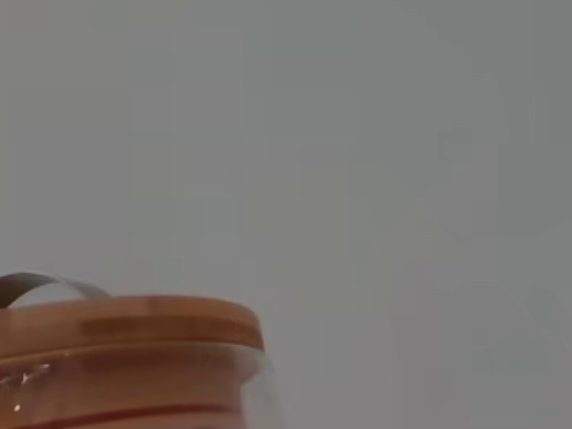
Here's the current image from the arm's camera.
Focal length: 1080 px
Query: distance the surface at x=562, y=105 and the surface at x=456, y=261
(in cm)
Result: 8.0
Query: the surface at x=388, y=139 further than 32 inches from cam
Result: No.
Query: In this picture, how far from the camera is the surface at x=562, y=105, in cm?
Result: 45.3
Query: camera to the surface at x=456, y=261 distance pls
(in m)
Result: 0.451
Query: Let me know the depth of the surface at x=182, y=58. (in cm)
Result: 51.8
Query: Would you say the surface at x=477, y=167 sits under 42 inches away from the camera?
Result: Yes.
